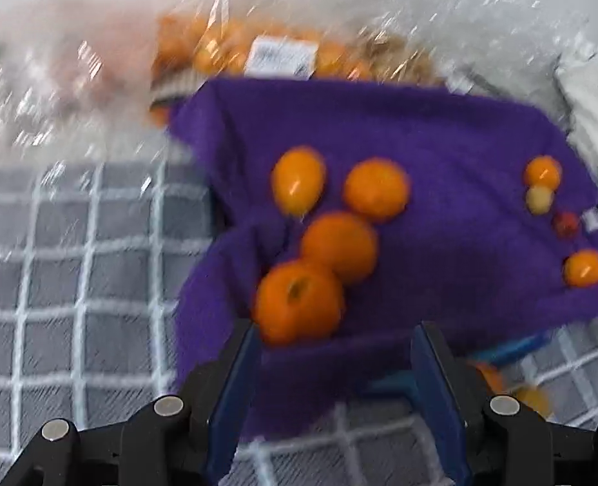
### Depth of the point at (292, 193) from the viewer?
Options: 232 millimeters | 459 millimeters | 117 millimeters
232 millimeters

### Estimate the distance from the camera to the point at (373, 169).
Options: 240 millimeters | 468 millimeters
240 millimeters

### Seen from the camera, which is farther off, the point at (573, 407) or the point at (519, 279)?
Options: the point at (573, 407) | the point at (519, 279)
the point at (519, 279)

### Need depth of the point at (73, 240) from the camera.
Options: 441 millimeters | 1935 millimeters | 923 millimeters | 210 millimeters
210 millimeters

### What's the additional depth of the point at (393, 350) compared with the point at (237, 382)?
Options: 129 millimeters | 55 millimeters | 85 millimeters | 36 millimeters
85 millimeters

